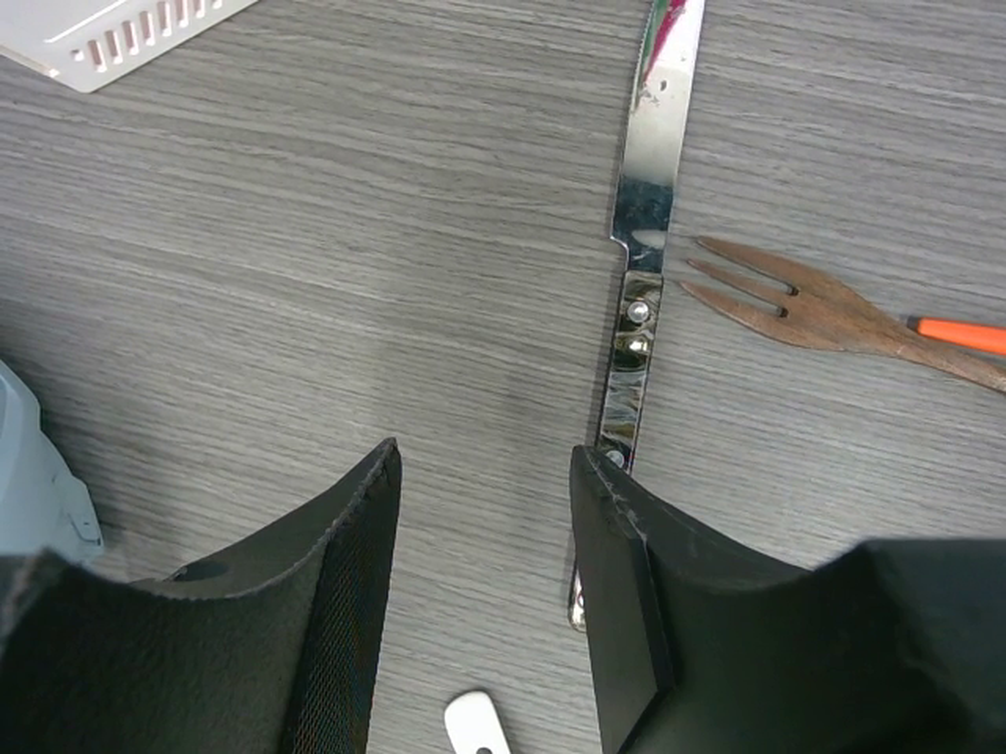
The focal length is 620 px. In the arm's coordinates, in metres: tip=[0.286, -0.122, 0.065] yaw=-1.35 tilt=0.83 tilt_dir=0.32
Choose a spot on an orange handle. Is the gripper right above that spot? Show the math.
Orange handle: at (962, 333)
Where the gripper would land: (510, 428)
Offset right in the image ≈ 0.134 m
Offset up in the image ≈ 0.030 m
Image right, in the arm's axes = (cos(yaw), sin(yaw)) = (cos(-1.35), sin(-1.35)) = (0.219, -0.976)
Image up, in the arm's axes = (-sin(yaw), cos(yaw)) = (0.976, 0.219)
Move = offset right * image right + offset up * image up = 0.134 * (0.219, -0.976) + 0.030 * (0.976, 0.219) = (0.059, -0.124) m
New position = tip + move = (0.286, -0.122) + (0.059, -0.124) = (0.345, -0.246) m
Distance to move = sqrt(0.059^2 + (-0.124)^2) = 0.137 m
Lined up (within 0.02 m)? 0.137 >= 0.02, so no
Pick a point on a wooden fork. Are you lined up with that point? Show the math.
Wooden fork: at (822, 314)
Where the gripper would land: (510, 428)
Offset right in the image ≈ 0.094 m
Offset up in the image ≈ 0.035 m
Image right, in the arm's axes = (cos(yaw), sin(yaw)) = (cos(-1.35), sin(-1.35)) = (0.219, -0.976)
Image up, in the arm's axes = (-sin(yaw), cos(yaw)) = (0.976, 0.219)
Move = offset right * image right + offset up * image up = 0.094 * (0.219, -0.976) + 0.035 * (0.976, 0.219) = (0.055, -0.084) m
New position = tip + move = (0.286, -0.122) + (0.055, -0.084) = (0.341, -0.206) m
Distance to move = sqrt(0.055^2 + (-0.084)^2) = 0.100 m
Lined up (within 0.02 m)? 0.100 >= 0.02, so no
